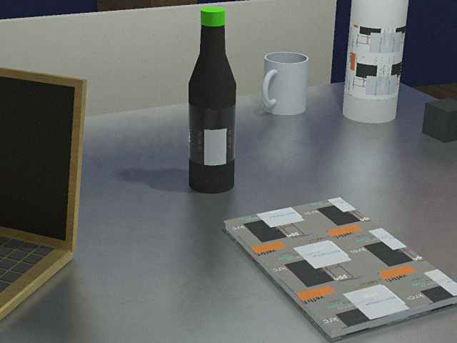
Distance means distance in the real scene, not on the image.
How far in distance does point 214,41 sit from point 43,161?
253 mm

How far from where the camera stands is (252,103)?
1.30 m

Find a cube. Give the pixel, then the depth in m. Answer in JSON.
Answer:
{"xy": [440, 120], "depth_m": 1.144}

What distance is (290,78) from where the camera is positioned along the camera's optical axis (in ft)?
4.02

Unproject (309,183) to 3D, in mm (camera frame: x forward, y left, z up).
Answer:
(1004, -108, -16)

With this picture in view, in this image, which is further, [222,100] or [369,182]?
[369,182]

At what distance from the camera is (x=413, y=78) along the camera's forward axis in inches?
179.58

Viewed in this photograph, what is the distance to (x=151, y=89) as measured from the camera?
58.71 inches

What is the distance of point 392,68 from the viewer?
3.908 ft

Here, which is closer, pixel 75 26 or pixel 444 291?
pixel 444 291

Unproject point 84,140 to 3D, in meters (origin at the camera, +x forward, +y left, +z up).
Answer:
(1.132, 0.217, 0.047)

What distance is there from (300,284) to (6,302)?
28.7cm

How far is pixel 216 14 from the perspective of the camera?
35.07 inches

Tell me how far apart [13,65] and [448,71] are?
371.8 cm

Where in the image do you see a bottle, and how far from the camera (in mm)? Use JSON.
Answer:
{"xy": [212, 110], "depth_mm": 923}

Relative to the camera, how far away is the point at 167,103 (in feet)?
4.98

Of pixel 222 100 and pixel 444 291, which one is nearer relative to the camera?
pixel 444 291

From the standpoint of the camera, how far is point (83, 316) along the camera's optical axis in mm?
717

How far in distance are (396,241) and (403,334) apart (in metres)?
0.16
